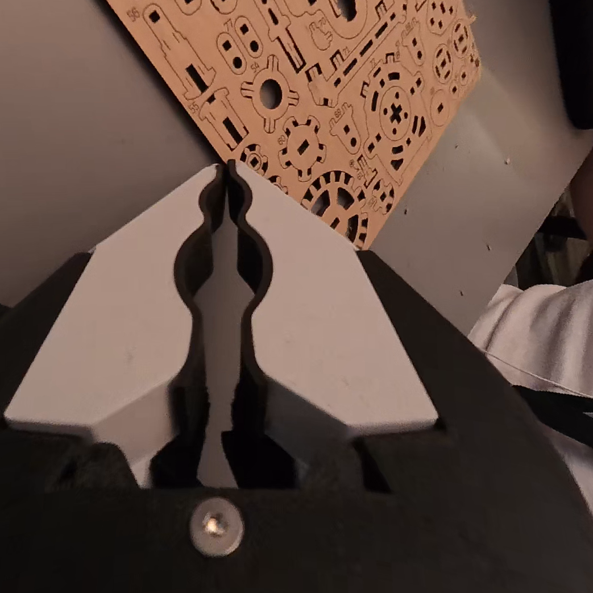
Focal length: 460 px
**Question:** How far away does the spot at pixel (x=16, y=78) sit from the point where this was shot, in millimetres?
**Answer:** The estimated depth of the spot at pixel (x=16, y=78) from the camera is 98 millimetres.

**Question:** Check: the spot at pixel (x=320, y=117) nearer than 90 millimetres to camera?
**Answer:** Nope.

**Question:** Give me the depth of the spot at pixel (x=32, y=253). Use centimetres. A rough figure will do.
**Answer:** The spot at pixel (x=32, y=253) appears at a camera distance of 11 centimetres.

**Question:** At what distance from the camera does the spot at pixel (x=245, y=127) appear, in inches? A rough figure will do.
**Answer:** The distance from the camera to the spot at pixel (x=245, y=127) is 6 inches.

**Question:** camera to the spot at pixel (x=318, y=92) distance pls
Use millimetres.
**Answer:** The distance between the lens and the spot at pixel (x=318, y=92) is 168 millimetres.

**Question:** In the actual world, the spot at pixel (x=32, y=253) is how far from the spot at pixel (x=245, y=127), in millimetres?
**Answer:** The distance from the spot at pixel (x=32, y=253) to the spot at pixel (x=245, y=127) is 79 millimetres.

